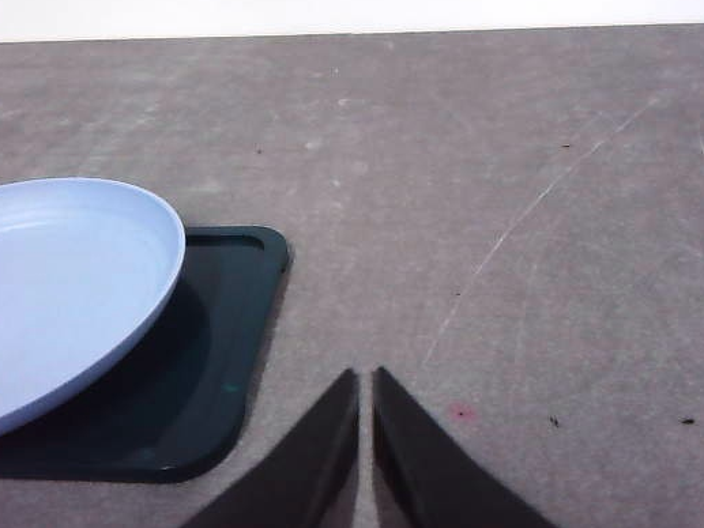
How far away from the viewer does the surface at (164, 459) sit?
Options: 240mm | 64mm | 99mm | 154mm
240mm
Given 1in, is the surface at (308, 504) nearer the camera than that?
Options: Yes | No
No
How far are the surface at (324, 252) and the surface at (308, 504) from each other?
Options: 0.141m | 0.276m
0.276m
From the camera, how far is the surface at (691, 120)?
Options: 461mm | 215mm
461mm
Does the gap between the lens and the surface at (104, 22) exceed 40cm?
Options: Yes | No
Yes
